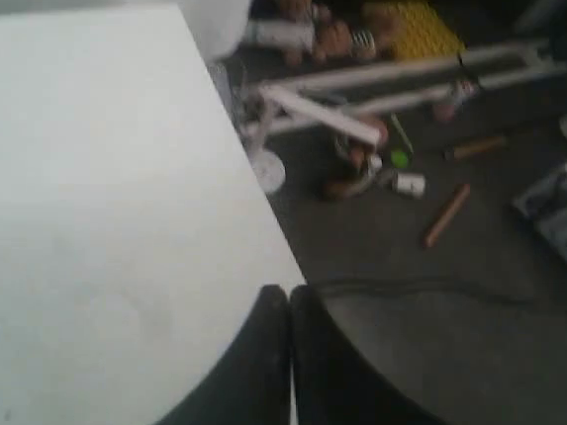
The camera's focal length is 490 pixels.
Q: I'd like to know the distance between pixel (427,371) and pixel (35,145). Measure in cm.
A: 101 cm
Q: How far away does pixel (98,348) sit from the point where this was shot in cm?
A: 41 cm
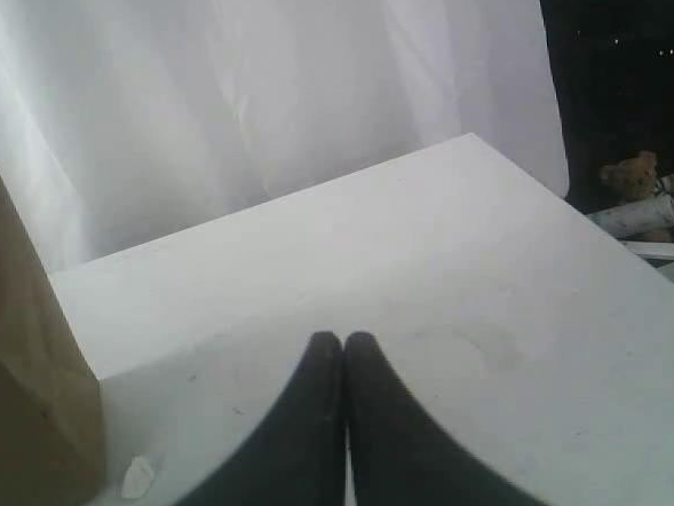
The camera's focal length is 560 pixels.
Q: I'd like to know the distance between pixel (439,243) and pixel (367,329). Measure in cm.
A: 13 cm
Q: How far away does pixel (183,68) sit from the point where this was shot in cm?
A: 73 cm
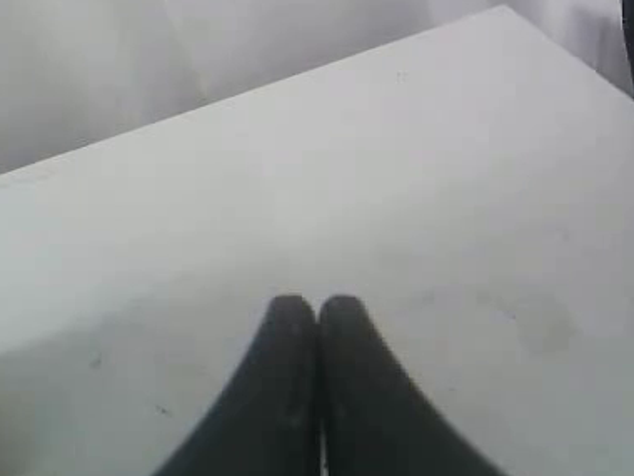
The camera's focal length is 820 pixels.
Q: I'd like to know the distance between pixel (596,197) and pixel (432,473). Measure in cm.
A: 45 cm
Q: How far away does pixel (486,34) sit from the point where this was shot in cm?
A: 73 cm
